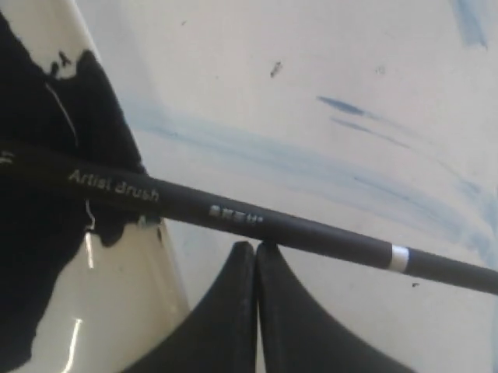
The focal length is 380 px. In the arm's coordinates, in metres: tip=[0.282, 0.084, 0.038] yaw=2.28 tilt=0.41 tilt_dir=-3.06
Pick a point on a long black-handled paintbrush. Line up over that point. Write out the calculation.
Long black-handled paintbrush: pixel (233, 214)
Going straight down, the gripper lands at: (231, 254)
Offset right in the picture ≈ -0.009 m
Offset up in the picture ≈ 0.021 m
Picture right, in the arm's axes = (cos(yaw), sin(yaw)) = (cos(2.28), sin(2.28)) = (-0.651, 0.759)
Picture up, in the arm's axes = (-sin(yaw), cos(yaw)) = (-0.759, -0.651)
Move = offset right × picture right + offset up × picture up = -0.009 × (-0.651, 0.759) + 0.021 × (-0.759, -0.651) = (-0.010, -0.021) m
Target = tip + move = (0.282, 0.084) + (-0.010, -0.021) = (0.272, 0.063) m
Length of the move = √((-0.010)² + (-0.021)²) = 0.023 m
Lined up before moving (within 0.02 m)? 0.023 ≥ 0.02, so no
